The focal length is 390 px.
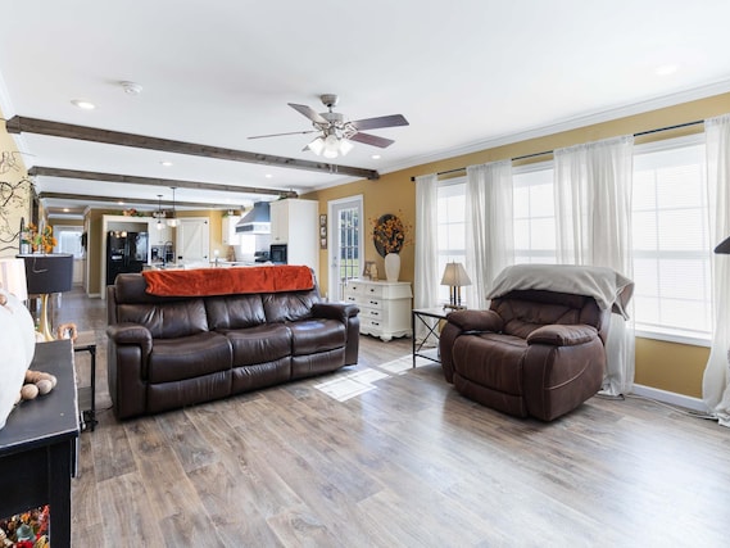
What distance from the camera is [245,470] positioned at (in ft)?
7.36

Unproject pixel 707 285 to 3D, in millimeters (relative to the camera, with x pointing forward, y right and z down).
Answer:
(3242, 2703, 91)

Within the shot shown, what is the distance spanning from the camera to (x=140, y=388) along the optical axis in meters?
2.84

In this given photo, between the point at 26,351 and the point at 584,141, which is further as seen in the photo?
the point at 584,141

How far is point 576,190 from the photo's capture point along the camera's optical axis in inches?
148

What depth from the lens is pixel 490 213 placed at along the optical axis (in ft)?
14.5

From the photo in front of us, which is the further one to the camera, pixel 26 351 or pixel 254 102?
pixel 254 102

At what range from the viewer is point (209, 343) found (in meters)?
3.22

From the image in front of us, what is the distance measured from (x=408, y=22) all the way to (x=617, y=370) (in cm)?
326

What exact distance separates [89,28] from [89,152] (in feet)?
10.6

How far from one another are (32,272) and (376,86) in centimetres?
267

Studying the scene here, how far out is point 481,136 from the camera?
447cm

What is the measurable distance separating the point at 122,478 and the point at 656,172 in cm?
452

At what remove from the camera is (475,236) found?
4.59 m

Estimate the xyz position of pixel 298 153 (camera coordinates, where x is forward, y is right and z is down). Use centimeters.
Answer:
(511, -88, -158)

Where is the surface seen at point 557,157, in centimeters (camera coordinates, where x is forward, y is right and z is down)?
(390, 186, -113)

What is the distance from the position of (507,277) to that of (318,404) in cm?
217

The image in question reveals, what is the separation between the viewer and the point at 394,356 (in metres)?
4.70

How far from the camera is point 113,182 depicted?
21.0 feet

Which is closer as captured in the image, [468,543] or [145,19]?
[468,543]

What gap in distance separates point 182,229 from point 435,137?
8.33m

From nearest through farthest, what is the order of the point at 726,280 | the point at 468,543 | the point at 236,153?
the point at 468,543
the point at 726,280
the point at 236,153

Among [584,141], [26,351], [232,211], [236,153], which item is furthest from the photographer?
[232,211]
